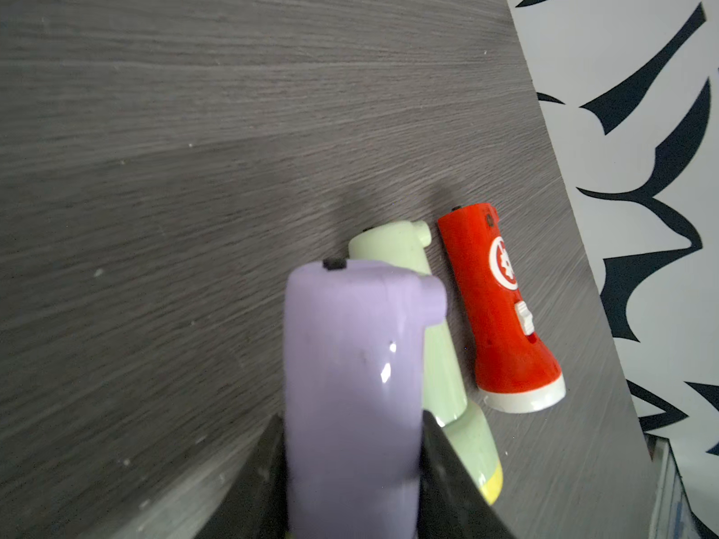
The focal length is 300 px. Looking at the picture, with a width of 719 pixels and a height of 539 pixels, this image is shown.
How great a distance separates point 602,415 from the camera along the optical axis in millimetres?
338

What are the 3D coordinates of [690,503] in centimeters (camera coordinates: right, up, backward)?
(48.2, -32.1, -47.3)

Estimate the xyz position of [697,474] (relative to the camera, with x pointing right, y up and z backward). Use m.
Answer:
(0.470, -0.269, -0.450)

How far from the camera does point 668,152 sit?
0.356 m

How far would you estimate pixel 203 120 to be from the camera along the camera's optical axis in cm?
12.3

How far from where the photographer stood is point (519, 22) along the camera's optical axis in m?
0.408

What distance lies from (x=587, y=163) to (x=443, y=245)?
33.8 cm

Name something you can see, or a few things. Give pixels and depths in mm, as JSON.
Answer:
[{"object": "purple flashlight", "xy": [350, 355], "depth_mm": 63}]

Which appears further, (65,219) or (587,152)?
(587,152)

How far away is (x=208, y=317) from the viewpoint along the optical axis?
115mm

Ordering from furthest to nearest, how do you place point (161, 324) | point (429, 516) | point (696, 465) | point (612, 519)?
1. point (696, 465)
2. point (612, 519)
3. point (161, 324)
4. point (429, 516)

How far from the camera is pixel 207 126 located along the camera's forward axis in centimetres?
12.3

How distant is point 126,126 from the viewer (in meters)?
0.106

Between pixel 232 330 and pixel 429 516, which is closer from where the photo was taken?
pixel 429 516

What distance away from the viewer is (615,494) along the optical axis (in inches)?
12.92

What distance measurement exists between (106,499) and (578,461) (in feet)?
1.156

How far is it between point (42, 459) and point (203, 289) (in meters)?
0.061

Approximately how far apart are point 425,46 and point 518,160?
0.463 feet
